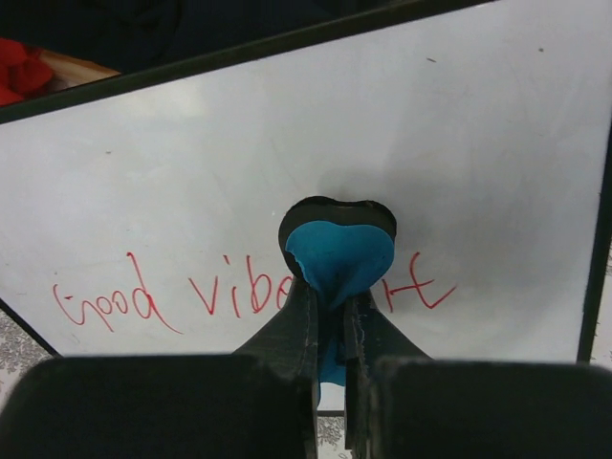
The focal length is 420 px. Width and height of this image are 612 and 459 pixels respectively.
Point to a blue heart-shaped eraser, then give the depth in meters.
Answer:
(340, 253), 0.116 meters

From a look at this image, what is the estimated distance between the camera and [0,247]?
0.669 feet

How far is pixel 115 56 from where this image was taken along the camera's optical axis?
35.0 centimetres

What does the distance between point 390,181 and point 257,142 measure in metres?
0.05

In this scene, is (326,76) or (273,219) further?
(273,219)

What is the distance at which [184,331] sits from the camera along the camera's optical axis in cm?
22.1

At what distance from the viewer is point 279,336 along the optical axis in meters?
0.09

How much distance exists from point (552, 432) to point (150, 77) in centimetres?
14.4

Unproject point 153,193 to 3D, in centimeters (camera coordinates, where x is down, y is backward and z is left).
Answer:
(-1.4, -16.7, 5.9)

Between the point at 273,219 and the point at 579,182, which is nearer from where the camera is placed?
the point at 579,182

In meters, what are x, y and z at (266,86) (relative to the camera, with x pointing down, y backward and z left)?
(-0.045, -0.132, 0.012)

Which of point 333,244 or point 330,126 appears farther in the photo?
point 330,126

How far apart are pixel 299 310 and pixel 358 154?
2.43 inches

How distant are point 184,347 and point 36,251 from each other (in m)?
0.08

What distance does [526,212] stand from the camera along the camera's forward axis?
0.14 metres

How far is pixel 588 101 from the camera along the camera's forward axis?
0.383 feet

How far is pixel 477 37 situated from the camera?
112 millimetres

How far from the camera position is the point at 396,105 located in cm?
12.8
